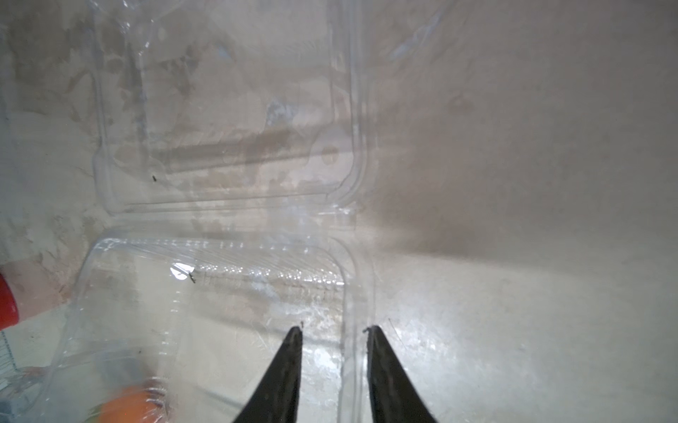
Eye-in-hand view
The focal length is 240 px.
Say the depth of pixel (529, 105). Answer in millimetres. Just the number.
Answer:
91
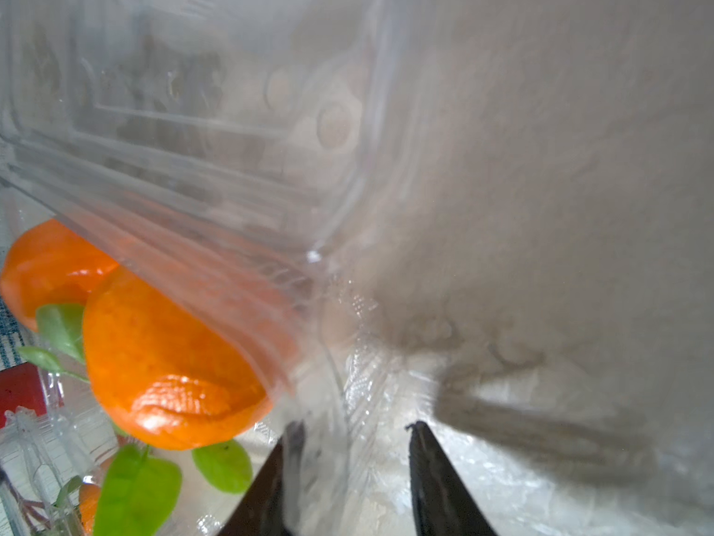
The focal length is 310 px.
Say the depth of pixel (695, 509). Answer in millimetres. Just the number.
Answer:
71
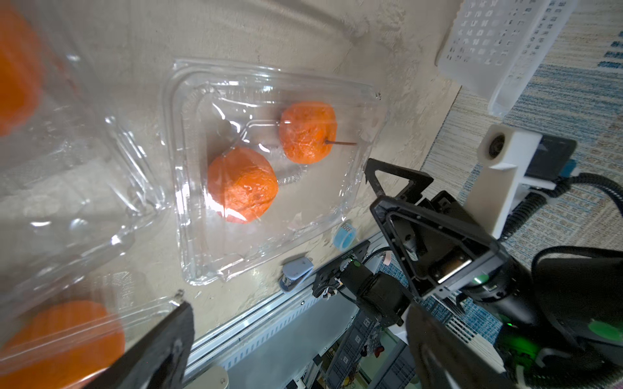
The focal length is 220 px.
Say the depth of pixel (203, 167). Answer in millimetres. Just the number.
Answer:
178
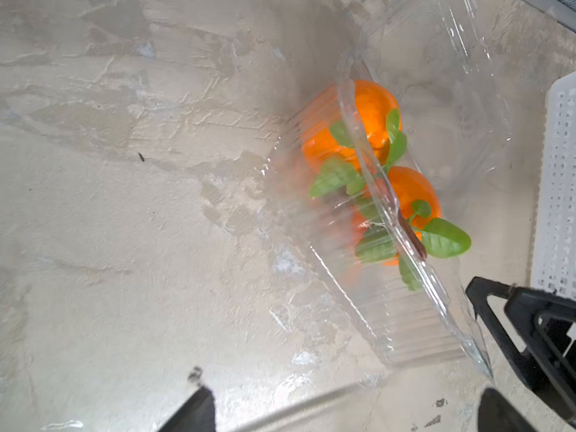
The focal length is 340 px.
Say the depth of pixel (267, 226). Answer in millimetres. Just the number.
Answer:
238
